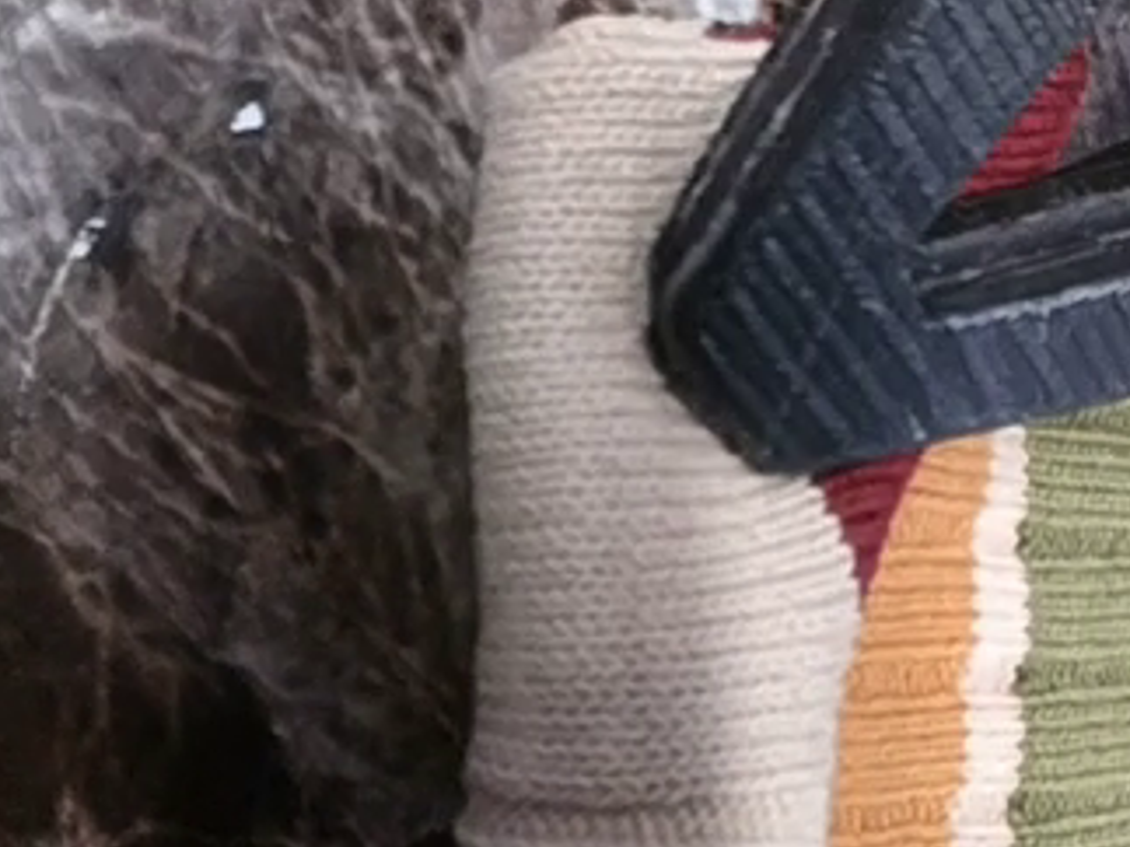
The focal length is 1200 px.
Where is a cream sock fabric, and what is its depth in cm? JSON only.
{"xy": [673, 610], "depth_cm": 7.2}
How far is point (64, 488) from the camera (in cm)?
7.4
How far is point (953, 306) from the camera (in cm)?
7.3
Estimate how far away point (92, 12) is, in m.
0.069
